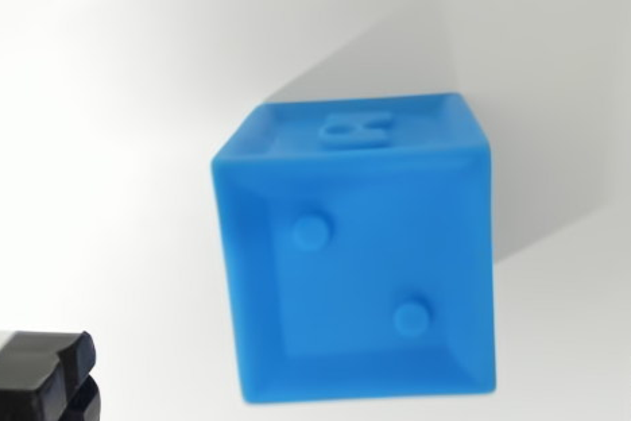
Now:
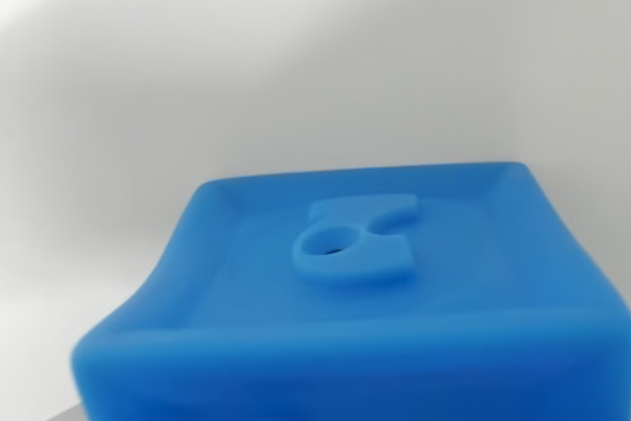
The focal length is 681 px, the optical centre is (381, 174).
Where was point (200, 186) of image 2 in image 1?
[256, 106]
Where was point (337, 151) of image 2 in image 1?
[341, 87]
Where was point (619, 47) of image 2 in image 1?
[515, 20]
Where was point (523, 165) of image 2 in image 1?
[460, 94]
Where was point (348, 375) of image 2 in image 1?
[348, 181]
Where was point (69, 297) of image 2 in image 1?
[169, 183]
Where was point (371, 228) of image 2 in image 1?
[364, 126]
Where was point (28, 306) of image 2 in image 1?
[143, 190]
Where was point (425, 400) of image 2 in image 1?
[388, 196]
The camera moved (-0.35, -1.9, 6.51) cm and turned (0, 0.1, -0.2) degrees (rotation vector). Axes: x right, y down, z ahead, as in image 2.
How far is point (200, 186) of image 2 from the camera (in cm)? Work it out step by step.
Same point in image 1: (256, 106)
Lens distortion: small
With the camera's turn undone = (256, 106) rotated by (0, -0.1, 0.2) degrees = (255, 106)
Shift in y = 106 - 186 = -80 px
Pixels from centre = 106 - 174 = -68 px
Depth = (focal length × move down - pixels from centre × move ahead) / shift = (681 × (-1.9) - (-68) × 6.51) / (-80) = (-1293.9 - (-442.68)) / (-80) = -851.22 / (-80) = 10.6 cm
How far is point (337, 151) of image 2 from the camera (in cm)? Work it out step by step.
Same point in image 1: (341, 87)
Lens distortion: small
With the camera's turn undone = (341, 87) rotated by (0, -0.1, 0.2) degrees = (340, 87)
Shift in y = 87 - 151 = -64 px
Pixels from centre = 87 - 174 = -87 px
Depth = (focal length × move down - pixels from centre × move ahead) / shift = (681 × (-1.9) - (-87) × 6.51) / (-64) = (-1293.9 - (-566.37)) / (-64) = -727.53 / (-64) = 11.4 cm
